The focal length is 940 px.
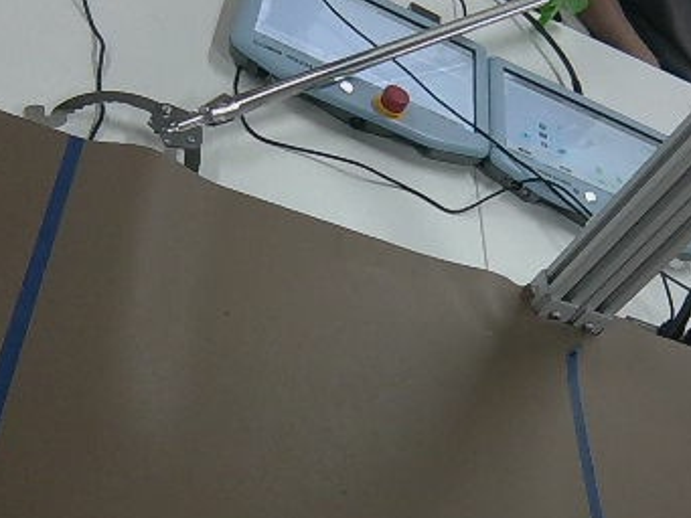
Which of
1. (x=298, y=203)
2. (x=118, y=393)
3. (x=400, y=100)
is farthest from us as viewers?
(x=400, y=100)

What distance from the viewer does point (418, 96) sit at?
1020mm

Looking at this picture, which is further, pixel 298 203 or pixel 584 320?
pixel 298 203

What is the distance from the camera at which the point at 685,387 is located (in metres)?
0.78

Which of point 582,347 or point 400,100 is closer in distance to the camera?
point 582,347

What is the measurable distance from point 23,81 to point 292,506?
0.47m

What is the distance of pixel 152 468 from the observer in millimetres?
517

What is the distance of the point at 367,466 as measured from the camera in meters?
0.58

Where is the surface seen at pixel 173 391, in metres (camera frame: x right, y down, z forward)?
(-0.101, 0.078, 0.555)

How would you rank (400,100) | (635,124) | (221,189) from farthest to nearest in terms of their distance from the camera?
1. (635,124)
2. (400,100)
3. (221,189)

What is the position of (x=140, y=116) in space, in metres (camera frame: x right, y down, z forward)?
(-0.179, -0.125, 0.840)

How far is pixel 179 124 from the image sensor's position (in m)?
0.83

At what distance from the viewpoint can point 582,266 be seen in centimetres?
70.3

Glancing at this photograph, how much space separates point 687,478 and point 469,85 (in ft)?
1.79

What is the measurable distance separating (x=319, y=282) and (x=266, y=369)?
0.09m

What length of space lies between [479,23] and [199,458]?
2.398ft

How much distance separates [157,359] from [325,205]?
35.4 centimetres

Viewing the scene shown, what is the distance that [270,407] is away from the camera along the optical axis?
1.893ft

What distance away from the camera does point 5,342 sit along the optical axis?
528 mm

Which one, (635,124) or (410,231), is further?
(635,124)

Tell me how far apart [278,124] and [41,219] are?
1.235 feet

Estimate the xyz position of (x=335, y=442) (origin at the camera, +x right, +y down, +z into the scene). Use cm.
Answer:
(-0.6, 11.4, 58.1)

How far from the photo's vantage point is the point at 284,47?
96.7 cm
